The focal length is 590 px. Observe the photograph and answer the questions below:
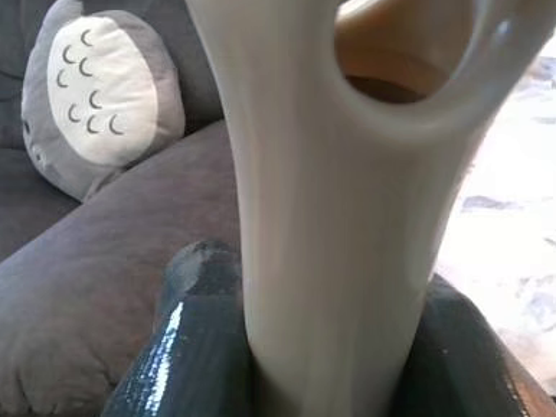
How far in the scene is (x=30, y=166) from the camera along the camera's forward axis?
3.280 feet

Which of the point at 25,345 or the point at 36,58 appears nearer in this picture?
the point at 25,345

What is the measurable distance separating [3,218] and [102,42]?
0.294 metres

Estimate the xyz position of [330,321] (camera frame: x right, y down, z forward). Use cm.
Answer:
(0.6, 1.2, 6.3)

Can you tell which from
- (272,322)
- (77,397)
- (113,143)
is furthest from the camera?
(113,143)

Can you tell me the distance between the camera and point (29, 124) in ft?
2.961

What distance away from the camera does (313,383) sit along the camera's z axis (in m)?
0.069

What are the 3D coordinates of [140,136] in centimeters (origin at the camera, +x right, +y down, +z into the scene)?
(-19.6, -10.2, 83.0)

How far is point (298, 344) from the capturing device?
0.213 ft

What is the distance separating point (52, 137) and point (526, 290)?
1.038 meters

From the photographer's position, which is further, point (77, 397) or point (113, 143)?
point (113, 143)

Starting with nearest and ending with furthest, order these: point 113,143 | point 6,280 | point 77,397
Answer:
point 77,397 < point 6,280 < point 113,143

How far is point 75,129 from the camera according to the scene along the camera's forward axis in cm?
85.0

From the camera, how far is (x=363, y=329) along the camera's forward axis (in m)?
0.064

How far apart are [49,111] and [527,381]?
90.4cm

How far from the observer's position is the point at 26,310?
50.3 cm

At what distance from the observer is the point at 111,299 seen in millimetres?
511

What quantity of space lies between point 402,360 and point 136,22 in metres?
0.919

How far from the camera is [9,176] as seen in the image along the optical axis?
3.138ft

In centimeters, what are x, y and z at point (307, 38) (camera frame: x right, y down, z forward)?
(0.3, -2.0, 7.1)

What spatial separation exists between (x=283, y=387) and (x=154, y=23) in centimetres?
94.1

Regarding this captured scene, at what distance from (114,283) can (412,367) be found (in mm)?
491

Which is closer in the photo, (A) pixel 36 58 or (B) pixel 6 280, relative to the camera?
(B) pixel 6 280
